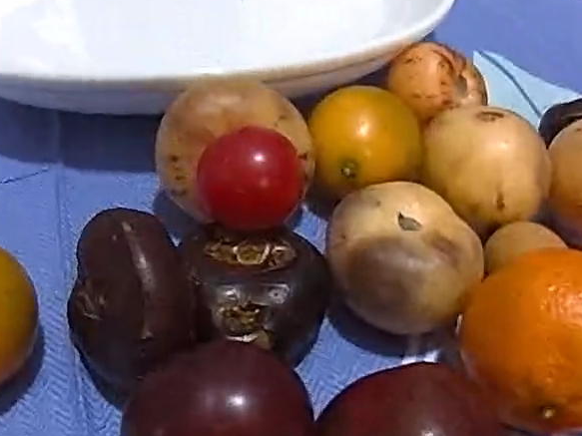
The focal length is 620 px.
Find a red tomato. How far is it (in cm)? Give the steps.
Pixel: (250, 171)
Edges: (195, 184), (301, 173)
Apparent size = √((301 − 195)² + (184 − 173)²) = 107 px
Physical size ≈ 2.7 cm
Depth = focal length × physical size / apparent size = 620 × 2.7 / 107 = 15.6 cm
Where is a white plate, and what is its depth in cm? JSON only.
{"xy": [100, 4], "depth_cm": 27.3}
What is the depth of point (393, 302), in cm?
14.7
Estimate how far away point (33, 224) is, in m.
0.188
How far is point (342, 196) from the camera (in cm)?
18.0
